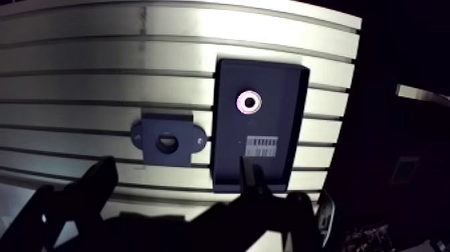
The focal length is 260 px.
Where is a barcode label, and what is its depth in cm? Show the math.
Location: (261, 145)
Edges: (246, 146), (276, 147)
Size in pixels = √((276 − 246)² + (147 − 146)²) = 30 px
Real size ≈ 4.9 cm
Depth = focal length × real size / size in pixels = 260 × 4.9 / 30 = 42.5 cm
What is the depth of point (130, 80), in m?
0.354
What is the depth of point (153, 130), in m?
0.362
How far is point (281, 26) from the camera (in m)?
0.337
